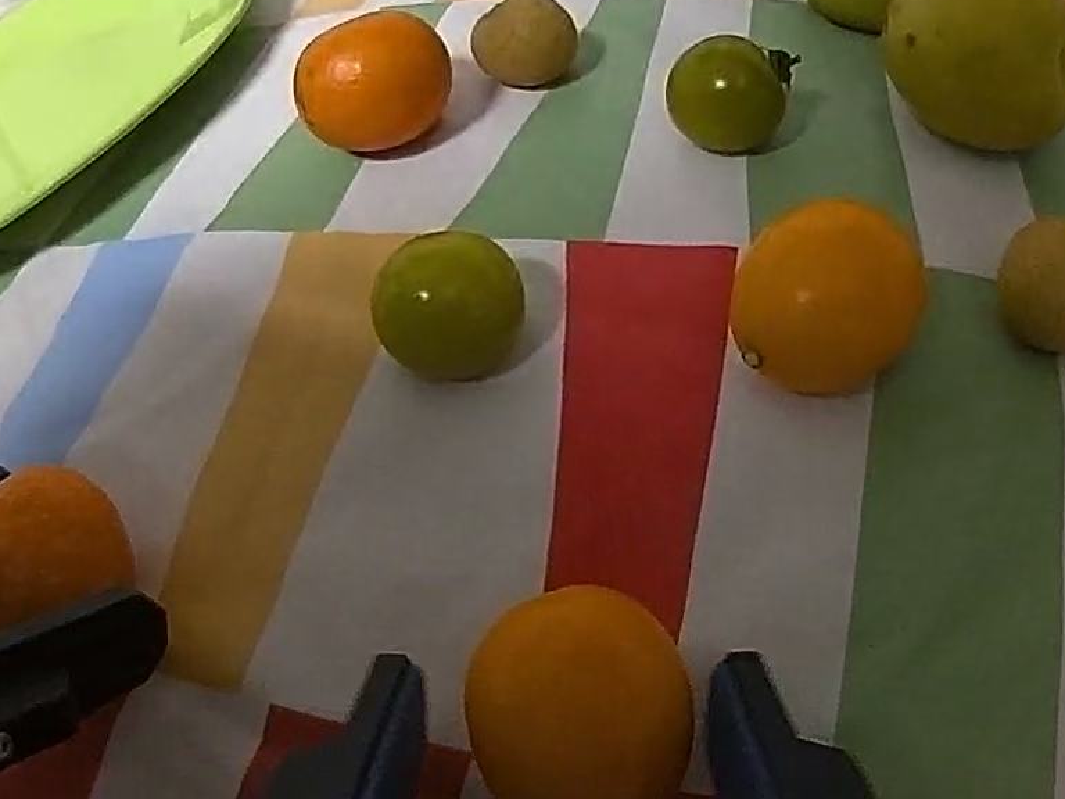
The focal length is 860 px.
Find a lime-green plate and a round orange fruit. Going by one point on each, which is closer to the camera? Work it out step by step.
Lime-green plate: at (71, 70), depth ≈ 28.5 cm
Round orange fruit: at (580, 690), depth ≈ 10.4 cm
Depths: 10.4 < 28.5
Closer: round orange fruit
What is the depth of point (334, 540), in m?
0.153
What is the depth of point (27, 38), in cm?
31.0
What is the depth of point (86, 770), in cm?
13.4
